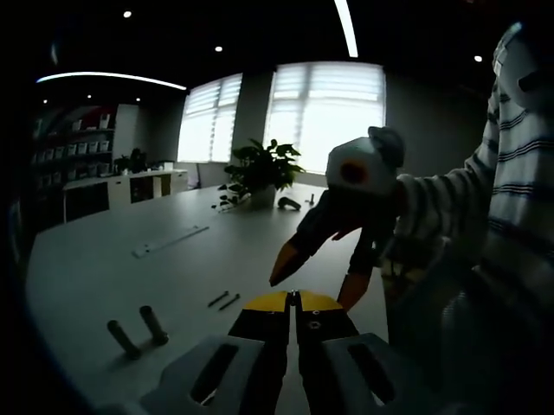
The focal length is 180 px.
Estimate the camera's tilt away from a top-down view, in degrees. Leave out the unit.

75

